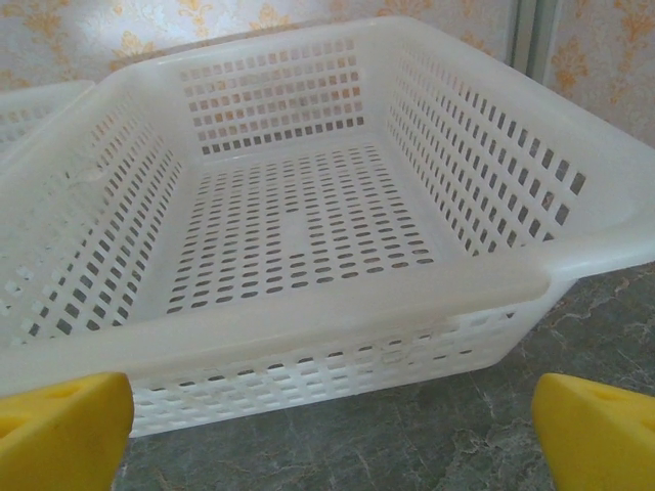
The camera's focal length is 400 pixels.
**By what amount is the surface at (556, 106) deeper than the surface at (534, 293) in mm? Format: JSON**
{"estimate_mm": 71}

**Say how far the surface at (534, 293) is from the surface at (556, 472). (in mm) Format: JSON**
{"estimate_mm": 39}

**Find which of the surface at (556, 472) and the surface at (316, 114) lies farther from the camera. Format: JSON**
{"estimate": "surface at (316, 114)"}

**What's the as-the-crow-flies distance from the surface at (23, 278) to the surface at (556, 106) in mm? Format: JSON**
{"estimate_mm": 242}

**How much larger is the depth of the surface at (259, 46) than that of the surface at (23, 278) in mm? Format: JSON**
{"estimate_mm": 189}

**Range to the surface at (636, 307) in mm? Format: JSON**
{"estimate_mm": 209}

**Measure the surface at (316, 114) to the surface at (636, 307), straight line. (in mm) Format: JSON**
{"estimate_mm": 299}

